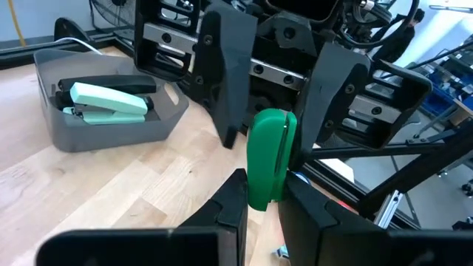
Which way, right or left, is the wrong direction to pan the camera to centre the mint-green stapler seen at <111, 100>? Right.
If the mint-green stapler seen at <111, 100> were pushed sideways until it fit snugly against the small green stapler seen at <270, 158>, which way would it travel in the photo, left or right? Right.
If rows were numbered upward starting from the bottom edge, which of the mint-green stapler seen at <111, 100> or the small green stapler seen at <270, 158> would be in a lower-numbered row? The small green stapler.
With focus locked on the mint-green stapler seen at <111, 100>, does the small green stapler seen at <270, 158> sit behind the focus or in front of the focus? In front of the focus.
